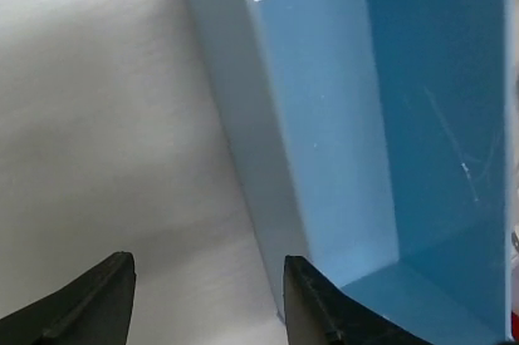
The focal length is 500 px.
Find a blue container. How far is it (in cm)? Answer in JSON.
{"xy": [355, 37], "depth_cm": 20.2}
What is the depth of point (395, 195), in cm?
23.6
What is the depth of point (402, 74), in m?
0.20
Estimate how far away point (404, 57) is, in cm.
19.2
